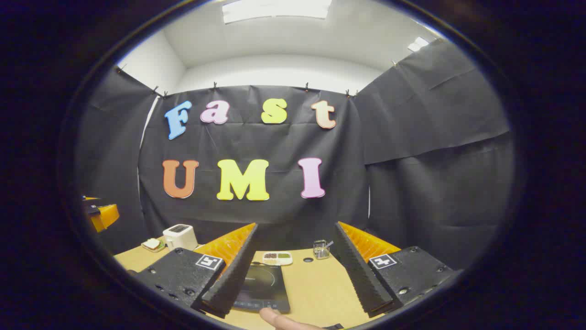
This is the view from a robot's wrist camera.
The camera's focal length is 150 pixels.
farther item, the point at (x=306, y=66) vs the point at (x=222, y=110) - the point at (x=306, y=66)
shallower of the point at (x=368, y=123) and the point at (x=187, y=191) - the point at (x=187, y=191)
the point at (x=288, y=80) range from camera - 49.8 in
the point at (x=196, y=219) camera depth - 31.6 in
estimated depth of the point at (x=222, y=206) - 35.3 in
